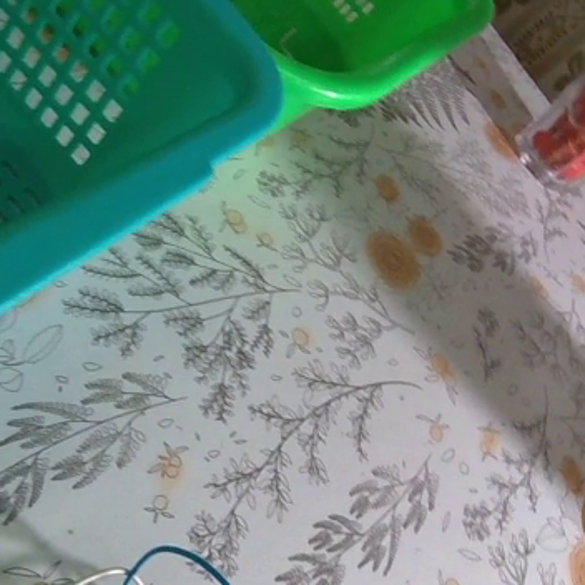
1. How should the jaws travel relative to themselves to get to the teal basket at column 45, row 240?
Left 4.8 centimeters / up 1.1 centimeters / forward 6.6 centimeters.
